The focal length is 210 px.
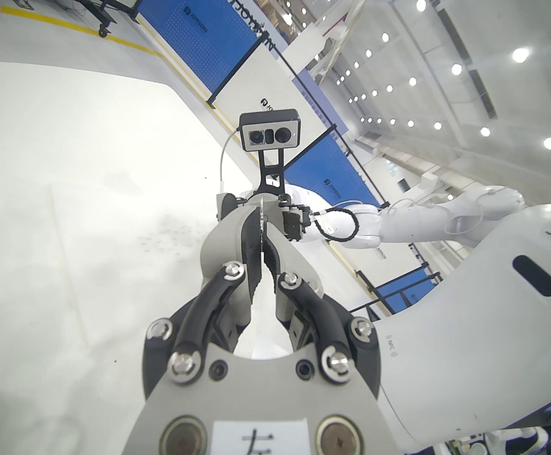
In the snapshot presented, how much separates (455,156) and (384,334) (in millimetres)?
6994

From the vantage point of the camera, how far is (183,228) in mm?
377

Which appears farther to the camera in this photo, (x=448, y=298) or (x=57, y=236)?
(x=448, y=298)

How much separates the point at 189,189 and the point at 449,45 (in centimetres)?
623.0

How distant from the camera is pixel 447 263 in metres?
4.10

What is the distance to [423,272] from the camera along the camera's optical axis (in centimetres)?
381.5

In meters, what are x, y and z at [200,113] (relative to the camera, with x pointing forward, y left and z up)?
(2.501, 0.835, 1.415)

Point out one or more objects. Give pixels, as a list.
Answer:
- thin silver key (261, 210)

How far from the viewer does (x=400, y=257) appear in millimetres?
3941

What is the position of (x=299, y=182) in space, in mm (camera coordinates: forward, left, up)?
(3418, -521, 743)

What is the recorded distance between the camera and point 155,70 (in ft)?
7.16

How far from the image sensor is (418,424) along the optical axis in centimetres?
28.9

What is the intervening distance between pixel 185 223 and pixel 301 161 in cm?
311.1

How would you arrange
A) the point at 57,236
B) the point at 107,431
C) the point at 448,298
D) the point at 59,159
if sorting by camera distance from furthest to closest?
the point at 448,298
the point at 59,159
the point at 57,236
the point at 107,431

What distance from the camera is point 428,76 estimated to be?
4.41 meters

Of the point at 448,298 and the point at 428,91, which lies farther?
the point at 428,91

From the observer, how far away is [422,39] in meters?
4.01

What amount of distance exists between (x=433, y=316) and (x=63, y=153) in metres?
0.62
